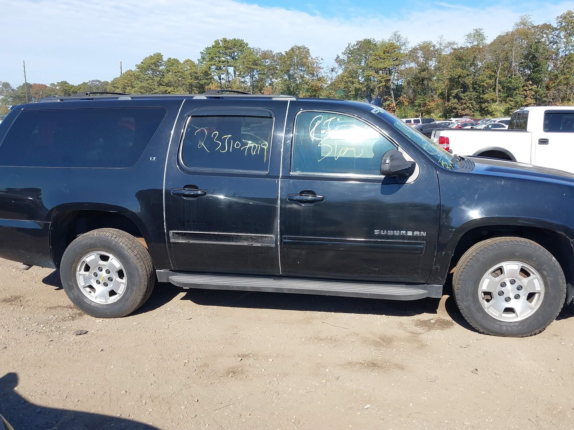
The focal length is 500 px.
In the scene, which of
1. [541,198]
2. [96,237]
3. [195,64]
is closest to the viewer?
[541,198]

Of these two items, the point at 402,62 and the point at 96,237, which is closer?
the point at 96,237

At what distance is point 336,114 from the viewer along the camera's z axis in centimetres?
426

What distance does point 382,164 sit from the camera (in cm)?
395

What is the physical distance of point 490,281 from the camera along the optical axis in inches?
160

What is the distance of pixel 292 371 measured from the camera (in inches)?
145

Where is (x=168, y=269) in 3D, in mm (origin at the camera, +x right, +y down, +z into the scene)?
(-1083, 499, 4605)

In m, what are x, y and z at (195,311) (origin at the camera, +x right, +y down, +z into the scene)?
(-0.89, 0.94, 4.86)

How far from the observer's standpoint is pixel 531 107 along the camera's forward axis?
35.1 ft

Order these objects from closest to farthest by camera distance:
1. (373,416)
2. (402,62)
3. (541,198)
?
1. (373,416)
2. (541,198)
3. (402,62)

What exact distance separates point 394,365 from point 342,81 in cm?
5274

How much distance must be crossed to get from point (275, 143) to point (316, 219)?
749 millimetres

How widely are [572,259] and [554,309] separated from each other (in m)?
0.43

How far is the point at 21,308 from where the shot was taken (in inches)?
197

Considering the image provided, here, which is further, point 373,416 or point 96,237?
point 96,237

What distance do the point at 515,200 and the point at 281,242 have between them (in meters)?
1.91

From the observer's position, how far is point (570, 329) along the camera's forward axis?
4274 mm

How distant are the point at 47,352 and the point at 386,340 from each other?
9.09 ft

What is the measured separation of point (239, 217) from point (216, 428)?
1.78 meters

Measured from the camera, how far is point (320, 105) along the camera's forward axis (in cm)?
428

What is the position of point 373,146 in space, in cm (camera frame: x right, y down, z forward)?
(73, -57, 417)

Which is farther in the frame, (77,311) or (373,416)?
(77,311)

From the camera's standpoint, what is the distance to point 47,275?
602 cm
